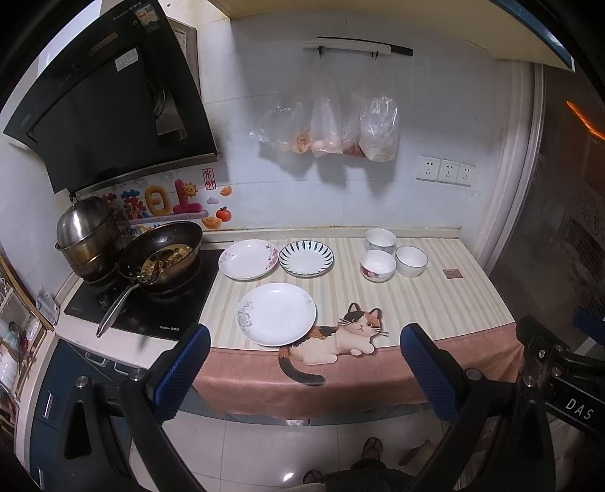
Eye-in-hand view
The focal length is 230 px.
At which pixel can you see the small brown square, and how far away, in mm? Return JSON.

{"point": [453, 273], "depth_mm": 700}

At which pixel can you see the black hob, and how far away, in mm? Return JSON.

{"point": [159, 310], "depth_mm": 595}

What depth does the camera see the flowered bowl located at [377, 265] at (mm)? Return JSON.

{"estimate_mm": 696}

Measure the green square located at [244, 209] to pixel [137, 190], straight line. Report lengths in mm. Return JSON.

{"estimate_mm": null}

